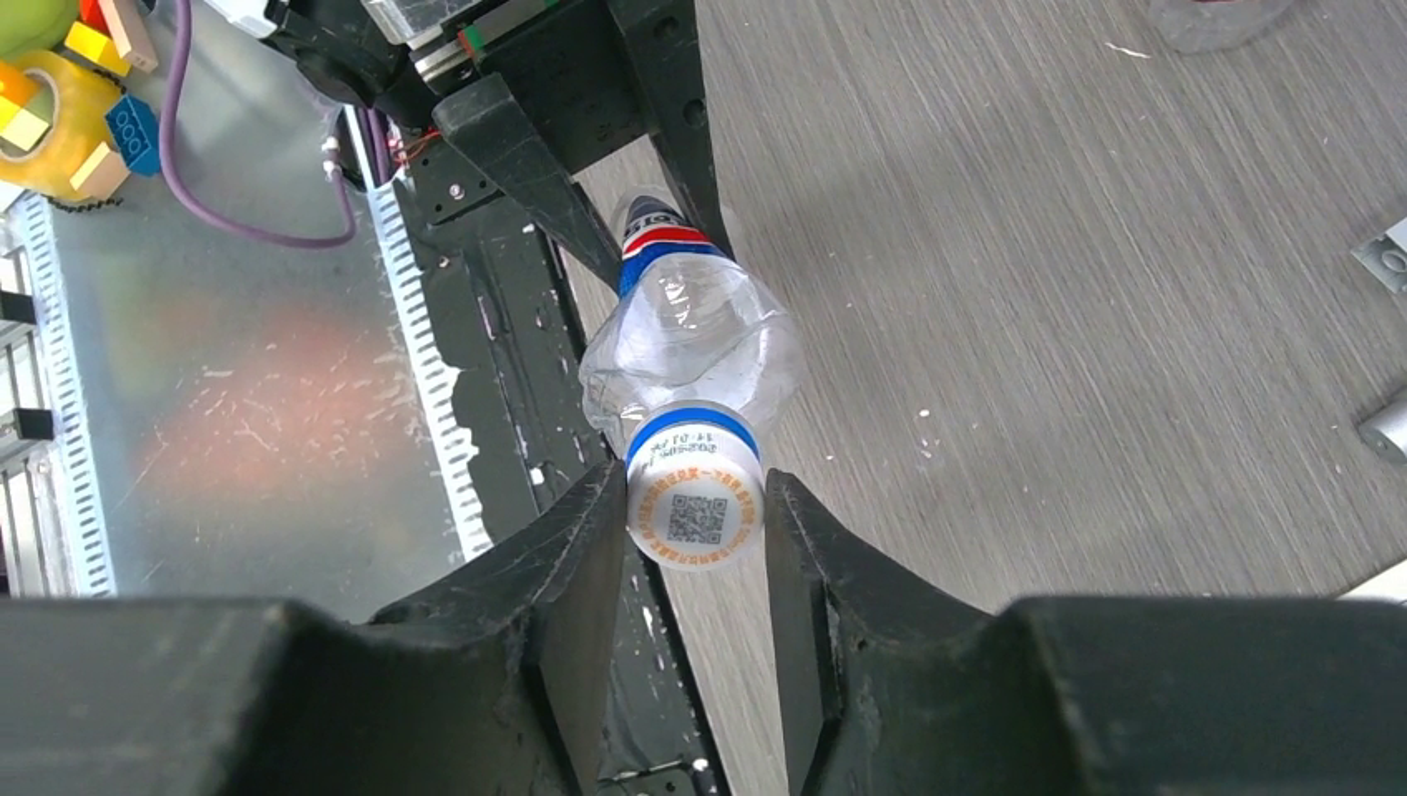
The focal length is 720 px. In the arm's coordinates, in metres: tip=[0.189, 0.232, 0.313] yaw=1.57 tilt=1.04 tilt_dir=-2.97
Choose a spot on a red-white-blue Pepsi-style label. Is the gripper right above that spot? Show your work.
Red-white-blue Pepsi-style label: at (661, 236)
Where the gripper would land: (692, 481)
Gap right in the image ~ -0.032 m
Gap up in the image ~ 0.081 m
Image right, in the arm's axes = (cos(yaw), sin(yaw)) = (cos(1.57), sin(1.57)) = (0.001, 1.000)
Image up, in the arm's axes = (-sin(yaw), cos(yaw)) = (-1.000, 0.001)
Move = gap right * image right + gap up * image up = -0.032 * (0.001, 1.000) + 0.081 * (-1.000, 0.001) = (-0.081, -0.032) m
New position = tip + move = (0.189, 0.232) + (-0.081, -0.032) = (0.108, 0.200) m
Distance to move = sqrt((-0.081)**2 + (-0.032)**2) = 0.087 m
Lined up (within 0.02 m)? 0.087 >= 0.02, so no
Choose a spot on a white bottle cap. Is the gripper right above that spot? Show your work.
White bottle cap: at (691, 463)
Where the gripper would land: (692, 481)
Gap right in the image ~ 0.002 m
Gap up in the image ~ 0.004 m
Image right, in the arm's axes = (cos(yaw), sin(yaw)) = (cos(1.57), sin(1.57)) = (0.001, 1.000)
Image up, in the arm's axes = (-sin(yaw), cos(yaw)) = (-1.000, 0.001)
Move = gap right * image right + gap up * image up = 0.002 * (0.001, 1.000) + 0.004 * (-1.000, 0.001) = (-0.004, 0.002) m
New position = tip + move = (0.189, 0.232) + (-0.004, 0.002) = (0.185, 0.234) m
Distance to move = sqrt((-0.004)**2 + 0.002**2) = 0.004 m
Lined up (within 0.02 m)? 0.004 < 0.02, so yes
